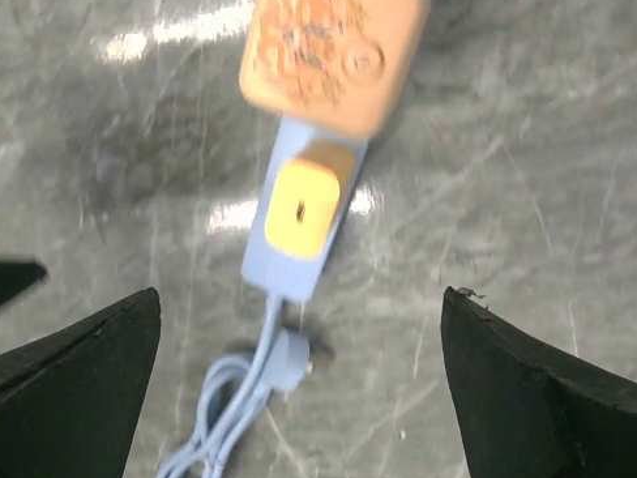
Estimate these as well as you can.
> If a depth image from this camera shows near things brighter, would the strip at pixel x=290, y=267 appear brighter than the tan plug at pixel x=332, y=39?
No
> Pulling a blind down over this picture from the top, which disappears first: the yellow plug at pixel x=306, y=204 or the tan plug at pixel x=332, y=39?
The tan plug
